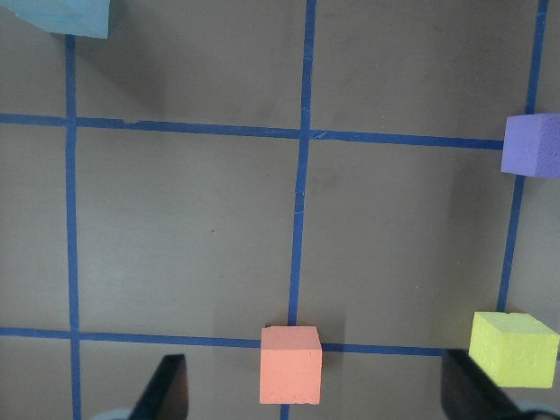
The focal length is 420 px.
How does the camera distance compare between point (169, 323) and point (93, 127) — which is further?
point (169, 323)

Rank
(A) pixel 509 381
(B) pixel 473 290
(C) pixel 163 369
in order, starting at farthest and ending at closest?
(B) pixel 473 290 → (A) pixel 509 381 → (C) pixel 163 369

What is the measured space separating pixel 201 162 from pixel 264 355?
0.688 ft

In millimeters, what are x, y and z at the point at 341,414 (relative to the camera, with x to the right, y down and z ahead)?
(73, 242, 496)

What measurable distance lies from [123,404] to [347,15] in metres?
0.500

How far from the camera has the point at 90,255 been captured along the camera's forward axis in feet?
1.518

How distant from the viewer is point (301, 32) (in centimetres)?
42.9

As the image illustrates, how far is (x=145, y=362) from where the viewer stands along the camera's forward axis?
48.3 cm

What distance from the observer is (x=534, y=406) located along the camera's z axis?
499 mm

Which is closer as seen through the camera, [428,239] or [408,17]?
[408,17]

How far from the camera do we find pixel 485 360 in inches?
17.55

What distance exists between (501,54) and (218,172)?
320 mm

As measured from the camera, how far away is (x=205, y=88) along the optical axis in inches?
17.18

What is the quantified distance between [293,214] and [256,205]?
4.2cm

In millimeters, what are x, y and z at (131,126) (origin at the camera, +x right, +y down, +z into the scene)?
(-157, -88, 442)

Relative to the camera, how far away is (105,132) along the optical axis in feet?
1.451

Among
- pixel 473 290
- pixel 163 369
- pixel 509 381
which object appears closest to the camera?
pixel 163 369

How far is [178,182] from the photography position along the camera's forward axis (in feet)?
1.481

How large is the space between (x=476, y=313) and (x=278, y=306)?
0.738 ft

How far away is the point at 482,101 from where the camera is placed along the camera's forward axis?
1.448ft

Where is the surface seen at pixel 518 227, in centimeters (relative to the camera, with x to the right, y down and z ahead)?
(26.5, 1.9, 46.3)

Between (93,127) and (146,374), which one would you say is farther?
(146,374)

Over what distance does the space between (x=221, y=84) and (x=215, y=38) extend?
0.150 feet
